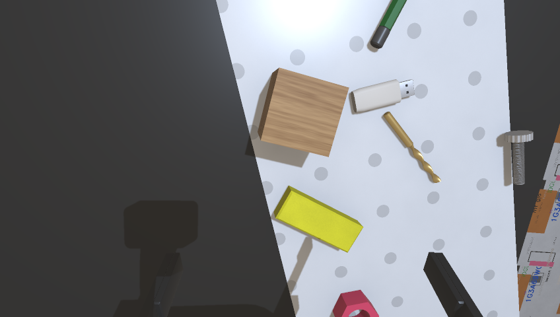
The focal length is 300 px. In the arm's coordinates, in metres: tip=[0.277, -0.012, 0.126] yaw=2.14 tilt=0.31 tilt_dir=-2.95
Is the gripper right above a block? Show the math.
Block: pixel (317, 219)
Spot straight below the gripper: (274, 181)
Gap right in the picture ≈ 0.032 m
Gap up in the picture ≈ -0.028 m
Picture right, in the arm's axes = (cos(yaw), sin(yaw)) = (cos(2.14), sin(2.14)) = (-0.539, 0.842)
Picture up, in the arm's axes = (-sin(yaw), cos(yaw)) = (-0.842, -0.539)
Move = gap right × picture right + gap up × picture up = 0.032 × (-0.539, 0.842) + (-0.028) × (-0.842, -0.539) = (0.006, 0.042) m
New position = tip + move = (0.277, -0.012) + (0.006, 0.042) = (0.283, 0.030) m
Distance to move = √(0.006² + 0.042²) = 0.042 m
Lined up (within 0.02 m)? 0.042 ≥ 0.02, so no
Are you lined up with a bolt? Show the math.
Bolt: pixel (518, 152)
Spot straight below the gripper: (274, 181)
Gap right in the picture ≈ 0.202 m
Gap up in the picture ≈ 0.021 m
Picture right, in the arm's axes = (cos(yaw), sin(yaw)) = (cos(2.14), sin(2.14)) = (-0.539, 0.842)
Picture up, in the arm's axes = (-sin(yaw), cos(yaw)) = (-0.842, -0.539)
Move = gap right × picture right + gap up × picture up = 0.202 × (-0.539, 0.842) + 0.021 × (-0.842, -0.539) = (-0.127, 0.159) m
New position = tip + move = (0.277, -0.012) + (-0.127, 0.159) = (0.150, 0.147) m
Distance to move = √((-0.127)² + 0.159²) = 0.203 m
Lined up (within 0.02 m)? 0.203 ≥ 0.02, so no
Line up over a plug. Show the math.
Plug: pixel (381, 94)
Spot straight below the gripper: (274, 181)
Gap right in the picture ≈ 0.081 m
Gap up in the picture ≈ 0.068 m
Picture right, in the arm's axes = (cos(yaw), sin(yaw)) = (cos(2.14), sin(2.14)) = (-0.539, 0.842)
Picture up, in the arm's axes = (-sin(yaw), cos(yaw)) = (-0.842, -0.539)
Move = gap right × picture right + gap up × picture up = 0.081 × (-0.539, 0.842) + 0.068 × (-0.842, -0.539) = (-0.101, 0.032) m
New position = tip + move = (0.277, -0.012) + (-0.101, 0.032) = (0.176, 0.020) m
Distance to move = √((-0.101)² + 0.032²) = 0.106 m
Already lined up (within 0.02 m)? 0.106 ≥ 0.02, so no
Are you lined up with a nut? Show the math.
Nut: pixel (352, 304)
Spot straight below the gripper: (274, 181)
Gap right in the picture ≈ 0.065 m
Gap up in the picture ≈ -0.107 m
Picture right, in the arm's axes = (cos(yaw), sin(yaw)) = (cos(2.14), sin(2.14)) = (-0.539, 0.842)
Picture up, in the arm's axes = (-sin(yaw), cos(yaw)) = (-0.842, -0.539)
Move = gap right × picture right + gap up × picture up = 0.065 × (-0.539, 0.842) + (-0.107) × (-0.842, -0.539) = (0.055, 0.112) m
New position = tip + move = (0.277, -0.012) + (0.055, 0.112) = (0.332, 0.100) m
Distance to move = √(0.055² + 0.112²) = 0.125 m
Lined up (within 0.02 m)? 0.125 ≥ 0.02, so no
